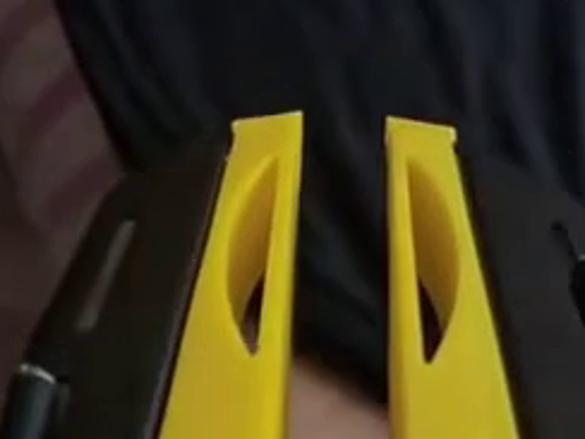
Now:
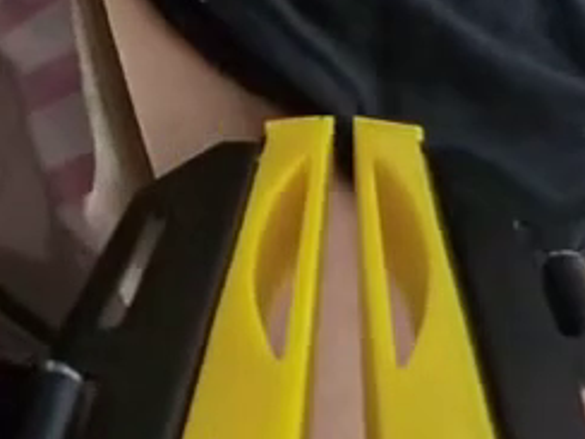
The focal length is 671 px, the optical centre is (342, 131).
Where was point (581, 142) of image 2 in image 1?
out of view
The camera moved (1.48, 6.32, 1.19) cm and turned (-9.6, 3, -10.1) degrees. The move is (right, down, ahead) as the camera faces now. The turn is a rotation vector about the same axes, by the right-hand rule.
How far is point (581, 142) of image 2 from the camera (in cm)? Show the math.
Same point in image 1: out of view, so can't triangulate
Estimated depth ≈ 29.1 cm
